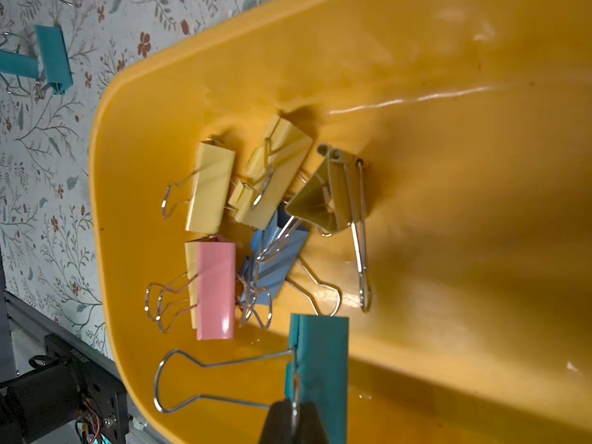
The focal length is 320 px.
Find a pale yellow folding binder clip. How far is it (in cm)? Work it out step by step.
Pixel: (277, 160)
Edges: (240, 222), (295, 126)
Size in the image = sqrt((295 - 240)^2 + (222 - 126)^2) = 111 px
Real size ≈ 5.2 cm
Distance = focal length * real size / size in the image = 320 * 5.2 / 111 = 15.0 cm
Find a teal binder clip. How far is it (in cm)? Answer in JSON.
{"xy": [55, 60], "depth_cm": 30.4}
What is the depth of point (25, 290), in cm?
47.8
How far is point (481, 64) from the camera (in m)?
0.111
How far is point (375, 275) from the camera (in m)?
0.153
